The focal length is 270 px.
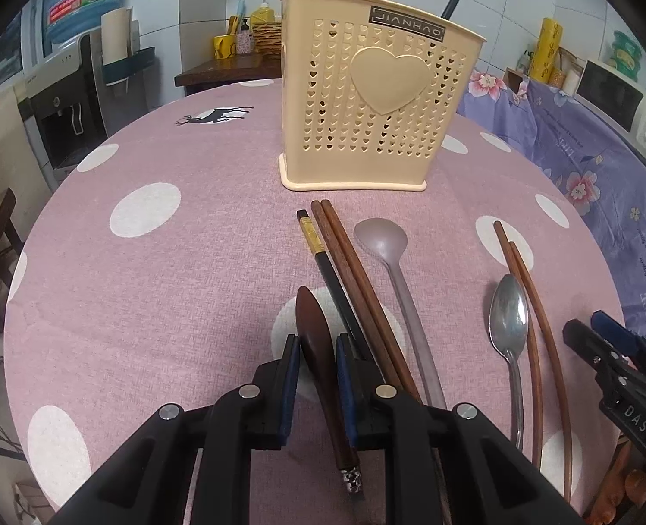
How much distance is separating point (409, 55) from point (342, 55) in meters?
0.045

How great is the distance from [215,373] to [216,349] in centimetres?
1.3

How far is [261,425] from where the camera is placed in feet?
0.208

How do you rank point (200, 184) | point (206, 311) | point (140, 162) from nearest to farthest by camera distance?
point (206, 311) → point (200, 184) → point (140, 162)

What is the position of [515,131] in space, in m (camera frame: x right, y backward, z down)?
(0.610, -0.594, -0.422)

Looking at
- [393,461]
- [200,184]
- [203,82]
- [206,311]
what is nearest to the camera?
[393,461]

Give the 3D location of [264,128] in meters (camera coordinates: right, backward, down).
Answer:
(-0.068, -0.283, -0.161)

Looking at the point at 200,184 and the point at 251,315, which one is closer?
the point at 251,315

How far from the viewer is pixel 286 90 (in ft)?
0.486

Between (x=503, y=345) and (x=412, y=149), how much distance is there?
0.160 meters

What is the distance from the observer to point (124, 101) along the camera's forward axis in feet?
1.752

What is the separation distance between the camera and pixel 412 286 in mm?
160

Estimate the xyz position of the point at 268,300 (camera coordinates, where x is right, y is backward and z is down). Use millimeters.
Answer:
(-30, -144, 21)

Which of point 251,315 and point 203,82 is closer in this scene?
point 251,315

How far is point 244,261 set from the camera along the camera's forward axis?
159 millimetres

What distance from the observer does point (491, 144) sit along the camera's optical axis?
0.376 meters

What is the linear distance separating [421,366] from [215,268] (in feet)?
0.433

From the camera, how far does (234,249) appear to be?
0.164 meters

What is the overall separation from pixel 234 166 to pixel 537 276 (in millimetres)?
298

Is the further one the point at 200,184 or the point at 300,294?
the point at 200,184

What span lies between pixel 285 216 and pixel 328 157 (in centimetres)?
5.6

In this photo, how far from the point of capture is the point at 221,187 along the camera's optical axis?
0.203m

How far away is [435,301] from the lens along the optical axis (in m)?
0.155
